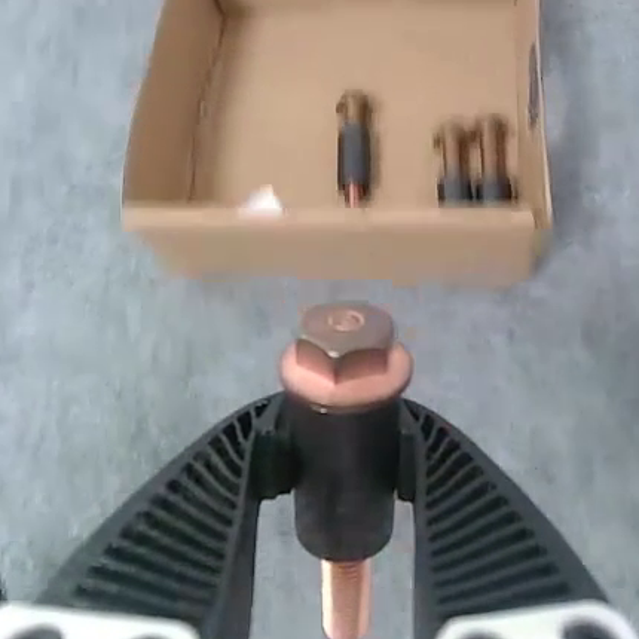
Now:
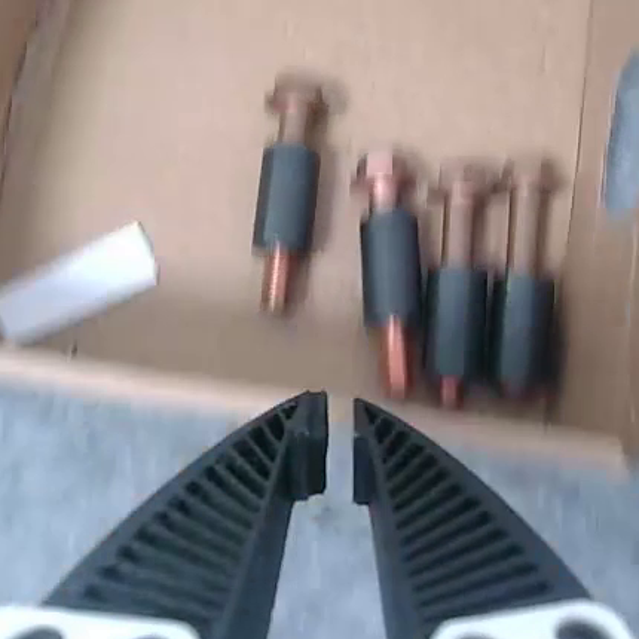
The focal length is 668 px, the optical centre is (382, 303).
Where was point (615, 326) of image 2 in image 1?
[536, 172]
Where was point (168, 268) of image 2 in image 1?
[288, 210]
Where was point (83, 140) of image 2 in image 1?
[231, 151]
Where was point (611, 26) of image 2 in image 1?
[521, 36]
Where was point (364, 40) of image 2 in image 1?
[383, 74]
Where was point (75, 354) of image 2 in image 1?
[242, 263]
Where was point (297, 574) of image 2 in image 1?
hidden
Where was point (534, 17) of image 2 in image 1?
[480, 44]
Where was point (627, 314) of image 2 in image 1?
[538, 160]
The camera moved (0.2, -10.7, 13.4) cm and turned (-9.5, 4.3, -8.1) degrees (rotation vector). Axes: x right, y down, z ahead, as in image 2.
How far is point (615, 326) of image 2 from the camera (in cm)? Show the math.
Same point in image 1: (536, 172)
Lens distortion: small
With the camera's turn undone = (536, 172) rotated by (9.5, -4.3, 8.1) degrees = (515, 76)
Shift in y = 76 − 326 = -250 px
Pixels from centre = 76 − 303 = -227 px
Depth = (focal length × move down − pixels from centre × move ahead) / shift = (668 × (-10.7) − (-227) × 13.4) / (-250) = (-7147.6 − (-3041.8)) / (-250) = -4105.8 / (-250) = 16.4 cm
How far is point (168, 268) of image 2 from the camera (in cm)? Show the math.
Same point in image 1: (288, 210)
Lens distortion: small
With the camera's turn undone = (288, 210) rotated by (9.5, -4.3, 8.1) degrees = (254, 75)
Shift in y = 75 − 268 = -193 px
Pixels from centre = 75 − 303 = -228 px
Depth = (focal length × move down − pixels from centre × move ahead) / shift = (668 × (-10.7) − (-228) × 13.4) / (-193) = (-7147.6 − (-3055.2)) / (-193) = -4092.4 / (-193) = 21.2 cm
